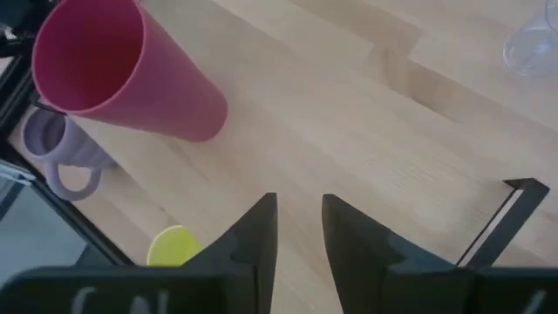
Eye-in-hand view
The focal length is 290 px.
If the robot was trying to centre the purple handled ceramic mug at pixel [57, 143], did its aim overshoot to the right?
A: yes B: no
A
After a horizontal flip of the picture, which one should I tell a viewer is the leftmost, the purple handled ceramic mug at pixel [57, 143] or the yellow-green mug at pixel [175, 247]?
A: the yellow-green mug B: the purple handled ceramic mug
A
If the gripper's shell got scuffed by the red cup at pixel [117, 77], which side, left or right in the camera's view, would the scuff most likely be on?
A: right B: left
B
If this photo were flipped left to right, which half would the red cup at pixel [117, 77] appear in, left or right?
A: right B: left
A
